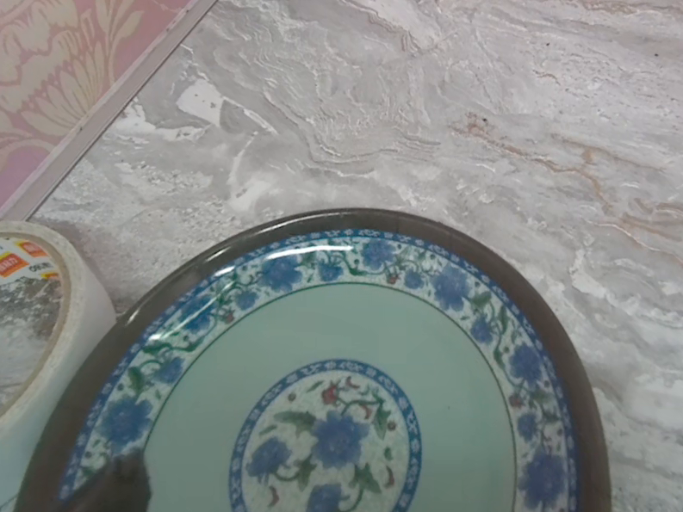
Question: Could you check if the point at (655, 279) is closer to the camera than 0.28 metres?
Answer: Yes.

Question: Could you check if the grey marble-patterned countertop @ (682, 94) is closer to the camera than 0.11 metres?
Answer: No.

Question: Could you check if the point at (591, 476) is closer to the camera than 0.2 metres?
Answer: Yes.

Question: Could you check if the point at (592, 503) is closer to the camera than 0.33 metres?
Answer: Yes.

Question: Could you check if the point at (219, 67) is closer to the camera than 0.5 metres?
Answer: Yes.

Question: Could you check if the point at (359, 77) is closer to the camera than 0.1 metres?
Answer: No.

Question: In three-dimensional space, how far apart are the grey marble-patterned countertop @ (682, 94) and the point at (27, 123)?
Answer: Measured in 3D, the distance from the grey marble-patterned countertop @ (682, 94) to the point at (27, 123) is 0.342 metres.

